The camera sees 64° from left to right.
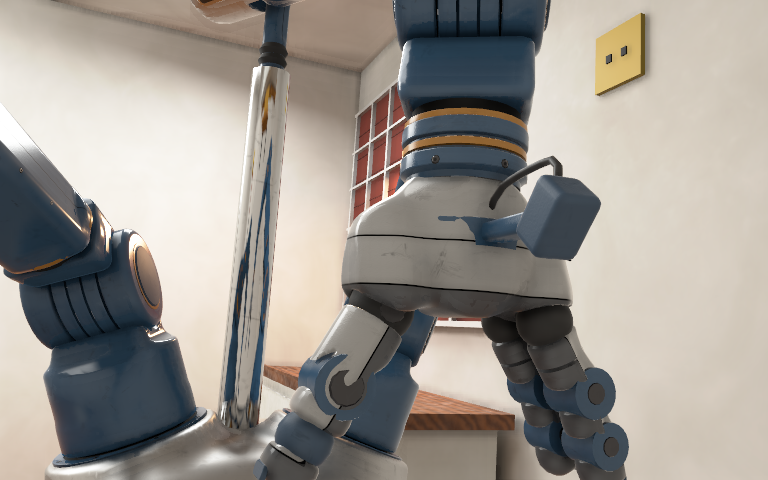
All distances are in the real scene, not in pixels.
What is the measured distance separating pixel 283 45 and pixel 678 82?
3.891ft

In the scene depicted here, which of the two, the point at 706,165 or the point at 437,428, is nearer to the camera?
the point at 706,165

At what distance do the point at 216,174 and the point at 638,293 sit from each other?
2.663 metres

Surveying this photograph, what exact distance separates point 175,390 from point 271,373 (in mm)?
2713

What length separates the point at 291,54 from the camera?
386.8cm

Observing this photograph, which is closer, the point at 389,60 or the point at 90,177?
the point at 90,177

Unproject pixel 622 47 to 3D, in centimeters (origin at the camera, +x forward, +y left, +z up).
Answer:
(175.9, -68.5, 55.3)

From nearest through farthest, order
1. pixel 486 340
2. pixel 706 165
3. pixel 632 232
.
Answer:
1. pixel 706 165
2. pixel 632 232
3. pixel 486 340

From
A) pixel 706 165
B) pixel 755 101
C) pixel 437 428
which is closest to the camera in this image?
pixel 755 101

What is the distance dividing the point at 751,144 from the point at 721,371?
0.512 metres

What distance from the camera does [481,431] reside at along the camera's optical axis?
6.688 ft

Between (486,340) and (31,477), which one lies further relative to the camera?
(31,477)

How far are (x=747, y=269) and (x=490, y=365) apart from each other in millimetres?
1058

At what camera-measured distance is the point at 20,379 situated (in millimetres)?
3135

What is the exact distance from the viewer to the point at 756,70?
137.9 centimetres

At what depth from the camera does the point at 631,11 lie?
1772 millimetres

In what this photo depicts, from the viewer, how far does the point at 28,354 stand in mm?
3161

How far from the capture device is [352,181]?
3800 mm

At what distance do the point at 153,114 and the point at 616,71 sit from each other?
8.771ft

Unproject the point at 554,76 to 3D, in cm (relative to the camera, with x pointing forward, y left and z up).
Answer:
(208.0, -57.9, 55.5)

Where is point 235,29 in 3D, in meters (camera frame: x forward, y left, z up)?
(3.586, 0.870, 1.233)

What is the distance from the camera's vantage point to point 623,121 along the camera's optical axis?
5.742 feet

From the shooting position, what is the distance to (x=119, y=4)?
3.385 meters
